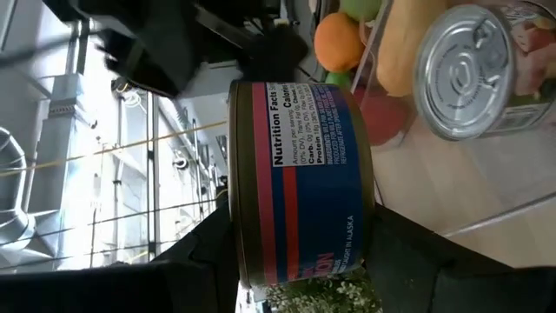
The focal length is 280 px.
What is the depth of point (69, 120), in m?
2.712
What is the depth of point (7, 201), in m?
2.099
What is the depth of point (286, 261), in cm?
8.6
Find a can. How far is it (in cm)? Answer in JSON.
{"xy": [300, 182], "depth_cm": 8.0}
